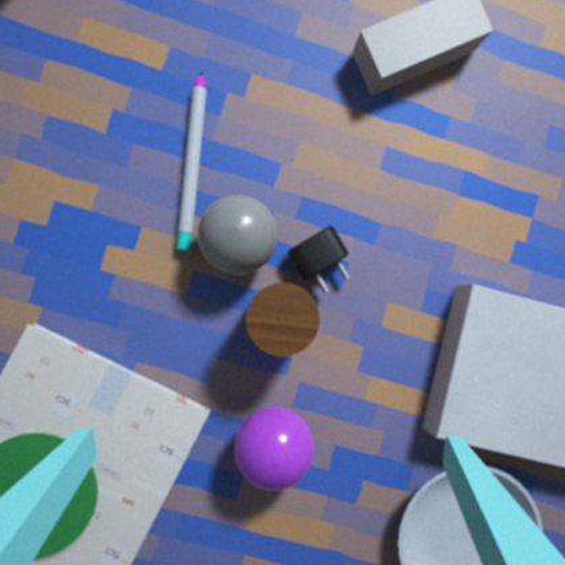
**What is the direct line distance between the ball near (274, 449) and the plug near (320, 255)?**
~14.0 centimeters

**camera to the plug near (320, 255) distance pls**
About 35.7 centimeters from the camera.

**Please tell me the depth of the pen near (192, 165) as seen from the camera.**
Looks like 36.5 centimeters.

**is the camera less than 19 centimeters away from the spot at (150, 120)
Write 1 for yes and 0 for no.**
0

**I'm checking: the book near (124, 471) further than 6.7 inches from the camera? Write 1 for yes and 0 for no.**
1

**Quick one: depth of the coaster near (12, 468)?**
The coaster near (12, 468) sits about 34.5 centimeters away.

